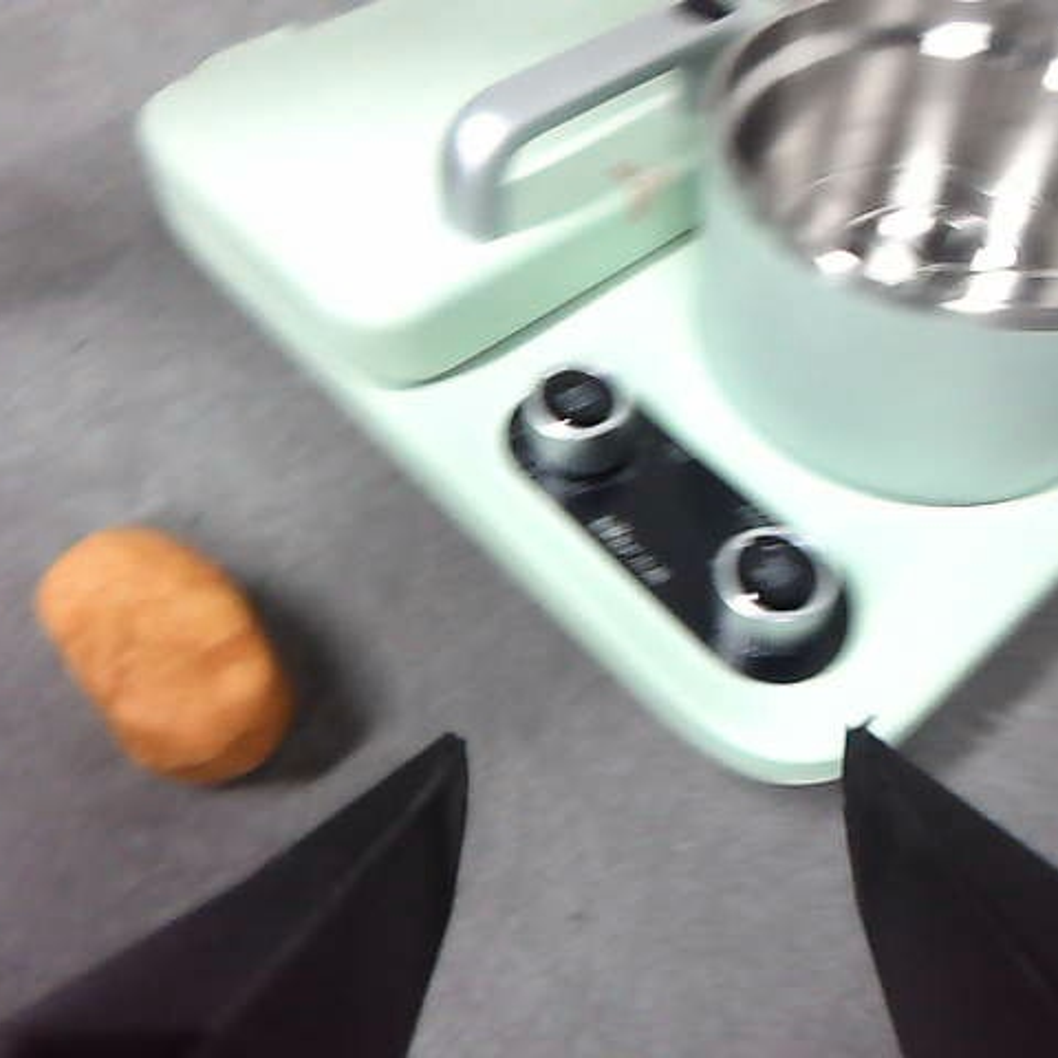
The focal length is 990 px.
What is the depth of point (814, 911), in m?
0.30
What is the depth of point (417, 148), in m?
0.36
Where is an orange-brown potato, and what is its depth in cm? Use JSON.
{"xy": [153, 627], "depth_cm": 29.4}
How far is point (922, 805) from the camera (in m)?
0.10
